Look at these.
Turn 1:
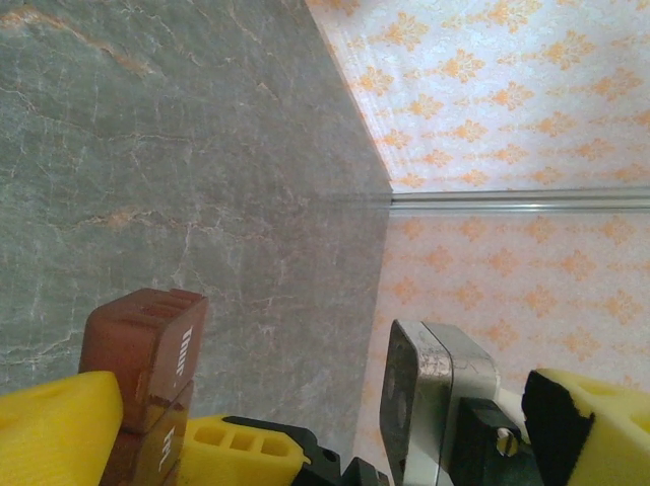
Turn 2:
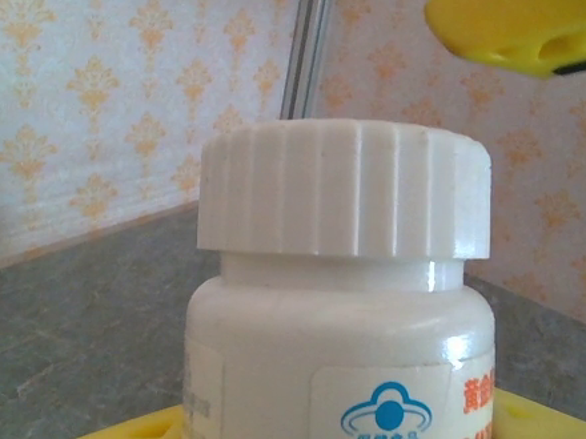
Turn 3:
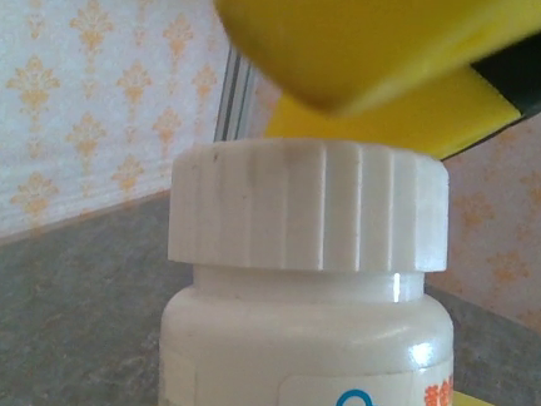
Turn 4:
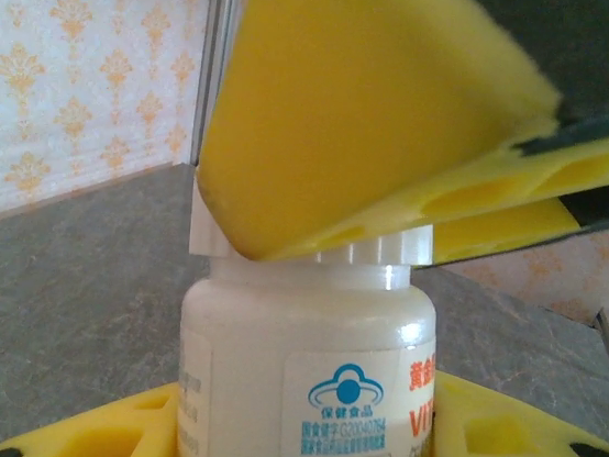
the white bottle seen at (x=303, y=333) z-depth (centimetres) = 6
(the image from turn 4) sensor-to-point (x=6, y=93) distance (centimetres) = 47
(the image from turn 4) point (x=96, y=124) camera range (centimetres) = 60
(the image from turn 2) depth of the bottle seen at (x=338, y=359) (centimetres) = 5
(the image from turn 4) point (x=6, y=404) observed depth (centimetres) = 30
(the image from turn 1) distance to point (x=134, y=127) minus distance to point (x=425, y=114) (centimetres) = -39
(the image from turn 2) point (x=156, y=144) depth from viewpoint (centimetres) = 64
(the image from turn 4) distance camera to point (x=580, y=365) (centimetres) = 51
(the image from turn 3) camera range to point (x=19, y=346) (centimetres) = 40
